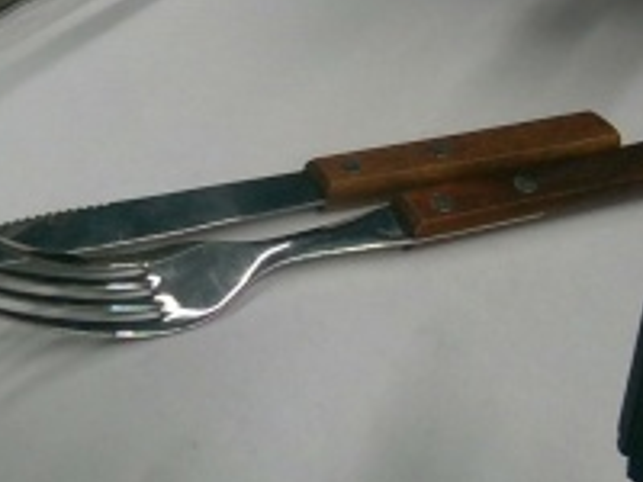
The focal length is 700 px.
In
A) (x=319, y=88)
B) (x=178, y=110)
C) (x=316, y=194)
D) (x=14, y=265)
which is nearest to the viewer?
(x=14, y=265)

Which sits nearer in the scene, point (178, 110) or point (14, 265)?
point (14, 265)

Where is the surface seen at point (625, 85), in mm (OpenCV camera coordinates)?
(104, -54, 262)

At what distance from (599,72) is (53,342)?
8.34 inches

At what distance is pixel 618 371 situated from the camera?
0.570ft

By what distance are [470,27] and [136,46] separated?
12.3cm

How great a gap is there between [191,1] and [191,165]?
84 mm

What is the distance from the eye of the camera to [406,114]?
0.735 feet

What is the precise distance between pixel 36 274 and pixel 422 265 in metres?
0.095

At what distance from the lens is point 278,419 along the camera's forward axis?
0.475 feet

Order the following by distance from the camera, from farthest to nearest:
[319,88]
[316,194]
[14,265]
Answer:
[319,88], [316,194], [14,265]

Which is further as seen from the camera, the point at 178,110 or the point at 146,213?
the point at 178,110

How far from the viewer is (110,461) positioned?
5.11 inches

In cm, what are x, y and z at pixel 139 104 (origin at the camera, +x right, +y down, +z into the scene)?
(-5.3, -4.0, 20.1)

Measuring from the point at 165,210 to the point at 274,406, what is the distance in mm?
56

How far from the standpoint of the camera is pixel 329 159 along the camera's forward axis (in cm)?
18.7

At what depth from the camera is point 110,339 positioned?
0.147 m

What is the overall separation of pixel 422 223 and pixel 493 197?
0.024 metres

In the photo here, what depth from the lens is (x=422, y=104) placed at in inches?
9.02

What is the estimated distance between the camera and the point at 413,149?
0.196 metres

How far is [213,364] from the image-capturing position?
150 millimetres

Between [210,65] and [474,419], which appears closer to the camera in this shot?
[474,419]

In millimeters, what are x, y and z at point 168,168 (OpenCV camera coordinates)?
(-42, -20, 186)
